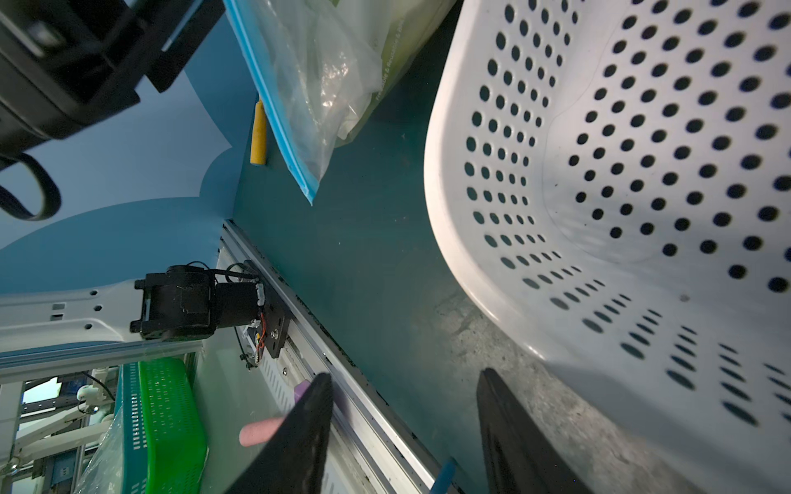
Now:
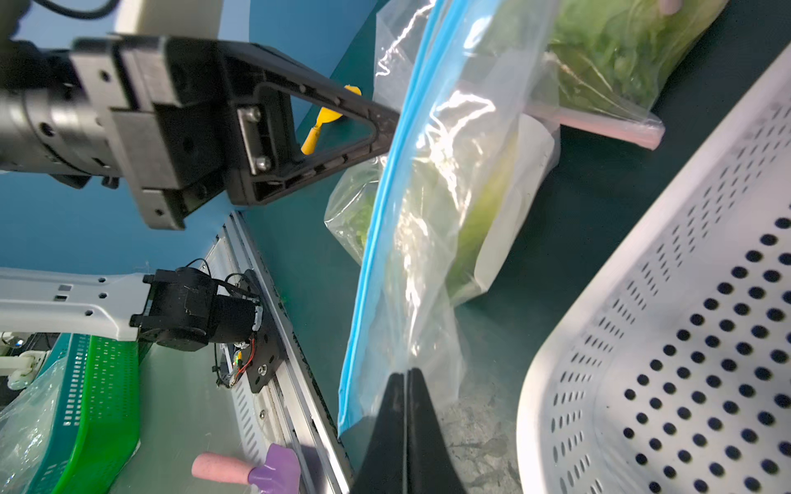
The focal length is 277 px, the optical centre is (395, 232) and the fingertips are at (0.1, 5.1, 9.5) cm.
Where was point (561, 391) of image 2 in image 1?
[482, 137]
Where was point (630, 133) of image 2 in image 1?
out of view
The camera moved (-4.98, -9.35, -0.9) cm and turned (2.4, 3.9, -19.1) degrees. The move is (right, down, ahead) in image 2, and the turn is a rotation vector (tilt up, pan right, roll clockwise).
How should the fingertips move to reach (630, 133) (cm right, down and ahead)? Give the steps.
Same point in image 1: out of view, so can't triangulate
Depth by eye ~ 18.9 cm
Right of the camera ~ 16.1 cm
Down from the camera ~ -6.3 cm
Offset = (right, down, depth) - fingertips = (16.1, -6.3, 18.9) - (0.1, 5.1, 9.5) = (16.0, -11.4, 9.4) cm
Between the fingers? no
